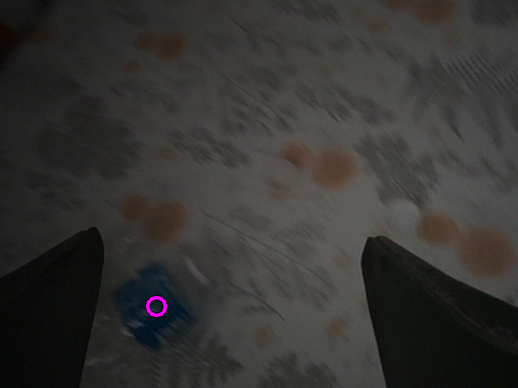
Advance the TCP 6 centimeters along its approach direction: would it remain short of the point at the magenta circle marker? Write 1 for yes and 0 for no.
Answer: 1
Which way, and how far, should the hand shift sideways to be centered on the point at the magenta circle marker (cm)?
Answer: 6.4 centimeters left to line up with the point at the magenta circle marker.
